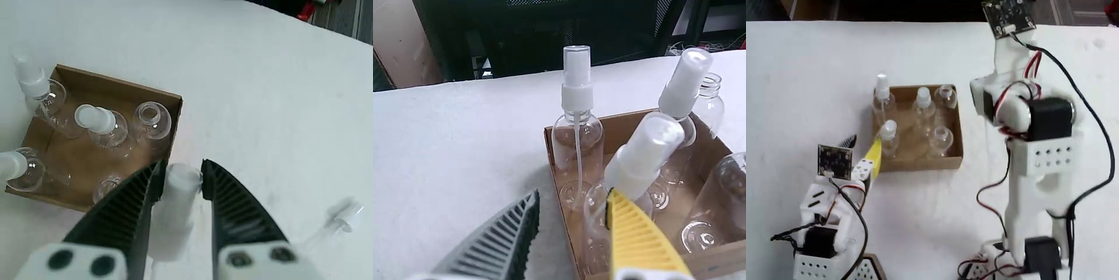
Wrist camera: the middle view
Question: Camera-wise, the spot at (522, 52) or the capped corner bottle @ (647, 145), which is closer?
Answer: the capped corner bottle @ (647, 145)

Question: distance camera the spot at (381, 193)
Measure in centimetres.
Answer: 29.6 cm

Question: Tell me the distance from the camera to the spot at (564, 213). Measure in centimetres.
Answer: 26.2 cm

